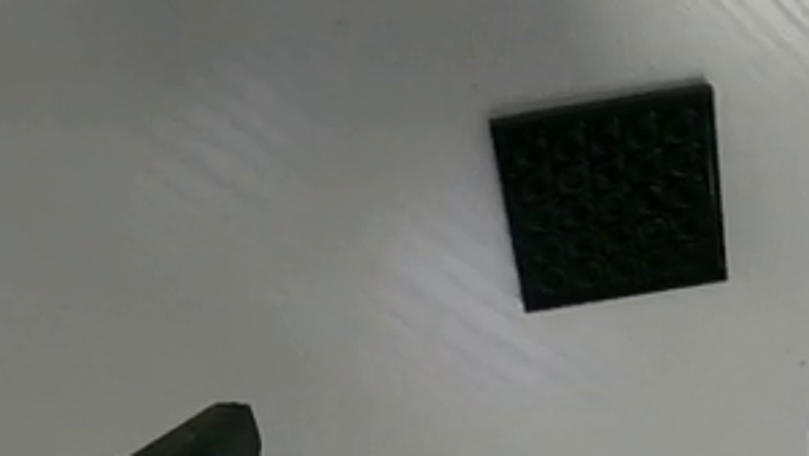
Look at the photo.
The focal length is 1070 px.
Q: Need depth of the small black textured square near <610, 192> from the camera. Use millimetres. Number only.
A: 233
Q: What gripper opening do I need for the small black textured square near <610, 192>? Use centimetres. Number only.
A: 4.7
